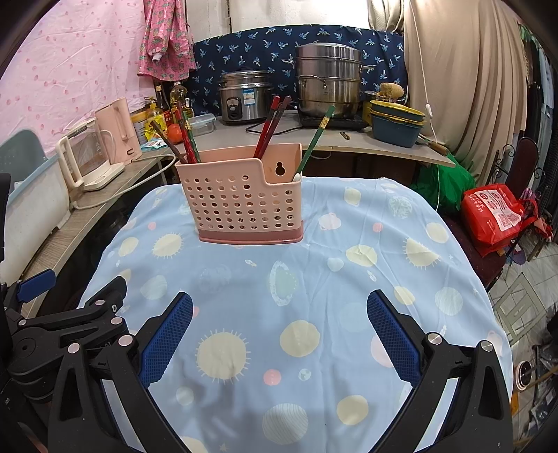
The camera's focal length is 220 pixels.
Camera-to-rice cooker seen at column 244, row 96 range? 30.9 inches
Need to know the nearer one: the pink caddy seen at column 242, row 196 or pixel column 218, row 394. pixel column 218, row 394
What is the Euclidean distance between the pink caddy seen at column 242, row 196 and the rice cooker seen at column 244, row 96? 28.9 inches
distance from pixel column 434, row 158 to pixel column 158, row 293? 35.2 inches
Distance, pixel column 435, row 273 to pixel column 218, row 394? 13.2 inches
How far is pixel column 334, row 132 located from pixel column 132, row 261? 30.8 inches
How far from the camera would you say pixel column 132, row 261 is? 13.2 inches
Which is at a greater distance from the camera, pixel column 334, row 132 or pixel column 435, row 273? pixel column 334, row 132
